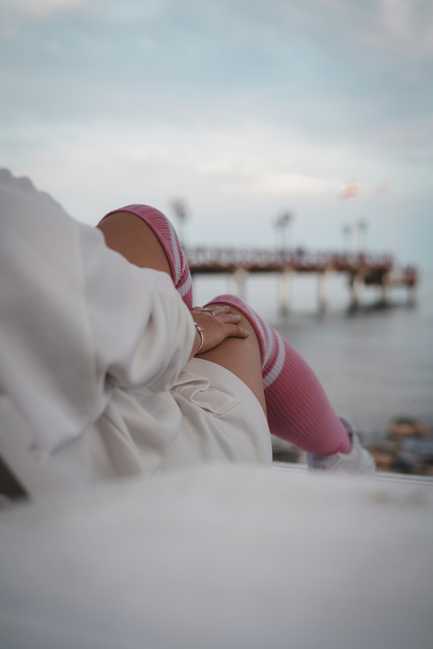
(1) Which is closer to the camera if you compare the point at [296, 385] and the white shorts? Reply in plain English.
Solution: The nearer one is the white shorts.
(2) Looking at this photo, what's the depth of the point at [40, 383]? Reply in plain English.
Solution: Close to 48.5 centimeters.
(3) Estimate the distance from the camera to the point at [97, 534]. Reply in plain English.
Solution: The camera is 35.9 centimeters from the point at [97, 534].
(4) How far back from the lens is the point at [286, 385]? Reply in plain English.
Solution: 104.6 centimeters from the camera.
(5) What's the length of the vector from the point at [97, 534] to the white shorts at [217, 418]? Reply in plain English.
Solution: The distance is about 37.4 centimeters.
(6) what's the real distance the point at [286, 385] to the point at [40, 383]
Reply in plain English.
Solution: 66.6 centimeters
